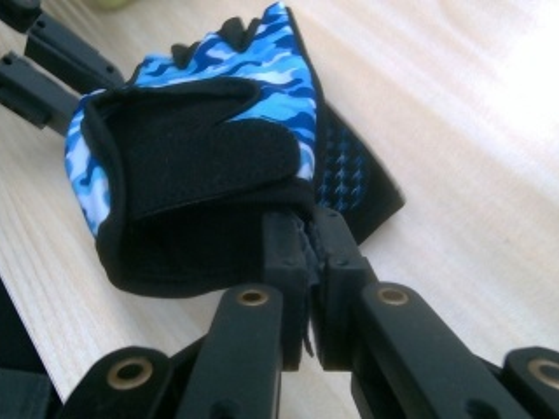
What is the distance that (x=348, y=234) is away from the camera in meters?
0.087

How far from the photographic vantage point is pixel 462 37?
0.201 m

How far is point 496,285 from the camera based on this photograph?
0.146 meters

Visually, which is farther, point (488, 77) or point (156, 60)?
point (488, 77)

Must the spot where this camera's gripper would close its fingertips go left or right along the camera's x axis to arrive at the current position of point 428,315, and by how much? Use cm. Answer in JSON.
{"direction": "right", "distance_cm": 2.1}

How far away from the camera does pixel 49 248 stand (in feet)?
0.509

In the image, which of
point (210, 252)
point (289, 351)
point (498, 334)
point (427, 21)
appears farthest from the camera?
point (427, 21)

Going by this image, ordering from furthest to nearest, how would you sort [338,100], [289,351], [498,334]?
[338,100]
[498,334]
[289,351]

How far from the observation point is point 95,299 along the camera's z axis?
146 mm

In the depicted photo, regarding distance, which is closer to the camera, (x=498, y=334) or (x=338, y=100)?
(x=498, y=334)

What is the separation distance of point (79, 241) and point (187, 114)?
0.291ft

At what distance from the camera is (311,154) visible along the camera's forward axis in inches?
3.88

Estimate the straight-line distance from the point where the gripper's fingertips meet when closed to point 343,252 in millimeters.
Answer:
34

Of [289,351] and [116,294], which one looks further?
[116,294]

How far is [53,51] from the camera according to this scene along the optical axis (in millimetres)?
147

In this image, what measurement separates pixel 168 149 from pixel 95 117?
21 mm

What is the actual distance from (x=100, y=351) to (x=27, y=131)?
116 millimetres

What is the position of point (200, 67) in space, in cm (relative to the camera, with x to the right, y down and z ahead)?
(-3.0, -5.3, 14.0)

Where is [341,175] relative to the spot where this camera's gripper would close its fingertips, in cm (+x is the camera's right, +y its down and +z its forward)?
(2.1, -2.0, 3.9)

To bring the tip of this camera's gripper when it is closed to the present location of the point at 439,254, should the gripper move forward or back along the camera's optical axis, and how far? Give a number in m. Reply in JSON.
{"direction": "forward", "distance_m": 0.039}

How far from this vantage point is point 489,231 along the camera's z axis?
15.5 cm

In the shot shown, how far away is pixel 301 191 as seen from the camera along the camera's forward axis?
94 mm

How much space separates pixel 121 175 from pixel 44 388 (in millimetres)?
181

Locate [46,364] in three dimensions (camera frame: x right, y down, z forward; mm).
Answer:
(-86, 57, 136)

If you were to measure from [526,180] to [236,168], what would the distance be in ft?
0.447

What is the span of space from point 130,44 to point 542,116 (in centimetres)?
21.0

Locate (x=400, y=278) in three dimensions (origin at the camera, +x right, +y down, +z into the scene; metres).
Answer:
(0.046, 0.026, 0.148)
